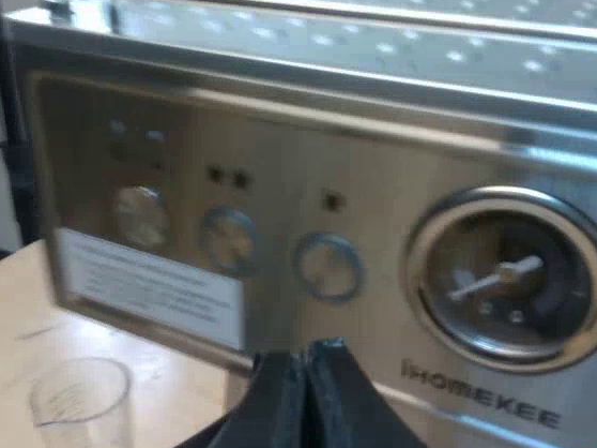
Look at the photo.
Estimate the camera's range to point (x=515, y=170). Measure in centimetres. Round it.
14

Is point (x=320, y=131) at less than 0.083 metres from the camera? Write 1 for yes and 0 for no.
0

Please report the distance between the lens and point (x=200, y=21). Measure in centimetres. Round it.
19

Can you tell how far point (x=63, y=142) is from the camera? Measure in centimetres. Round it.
19

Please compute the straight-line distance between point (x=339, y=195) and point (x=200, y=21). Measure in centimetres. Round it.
7

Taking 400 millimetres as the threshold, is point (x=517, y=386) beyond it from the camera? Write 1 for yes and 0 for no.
0

